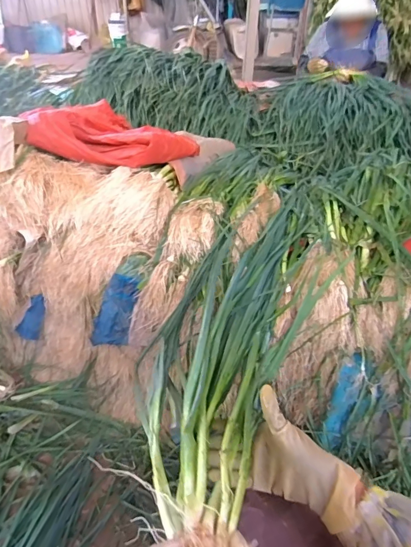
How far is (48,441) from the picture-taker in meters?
0.967

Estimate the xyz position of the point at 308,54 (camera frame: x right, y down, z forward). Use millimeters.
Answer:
(656, -1389, 2391)

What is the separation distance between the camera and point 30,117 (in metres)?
0.896

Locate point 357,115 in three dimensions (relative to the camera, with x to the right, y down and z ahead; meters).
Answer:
(0.625, -0.649, 1.547)

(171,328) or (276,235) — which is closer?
(171,328)

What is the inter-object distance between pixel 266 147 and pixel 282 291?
1071 mm

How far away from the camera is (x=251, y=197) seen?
94.0 cm

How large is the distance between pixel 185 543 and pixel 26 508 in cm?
73.1

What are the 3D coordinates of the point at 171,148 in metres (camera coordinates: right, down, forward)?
(-0.085, -0.314, 0.942)

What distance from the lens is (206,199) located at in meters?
0.908

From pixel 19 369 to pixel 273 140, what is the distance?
132.2 centimetres

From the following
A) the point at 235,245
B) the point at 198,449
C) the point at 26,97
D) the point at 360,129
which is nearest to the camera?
the point at 198,449

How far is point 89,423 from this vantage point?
101.5cm

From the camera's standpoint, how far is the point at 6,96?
207.6 centimetres

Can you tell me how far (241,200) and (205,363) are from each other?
50.0cm

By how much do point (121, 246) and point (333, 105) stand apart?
122.9 centimetres

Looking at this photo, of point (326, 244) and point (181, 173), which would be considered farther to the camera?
point (181, 173)

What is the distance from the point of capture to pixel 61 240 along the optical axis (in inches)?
34.76

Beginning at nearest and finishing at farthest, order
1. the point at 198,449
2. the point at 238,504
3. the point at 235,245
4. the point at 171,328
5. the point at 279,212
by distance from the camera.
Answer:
the point at 238,504 < the point at 198,449 < the point at 171,328 < the point at 235,245 < the point at 279,212

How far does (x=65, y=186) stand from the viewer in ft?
2.900

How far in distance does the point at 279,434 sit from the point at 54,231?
0.686m

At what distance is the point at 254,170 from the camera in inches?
42.03

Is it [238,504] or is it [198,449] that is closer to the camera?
[238,504]
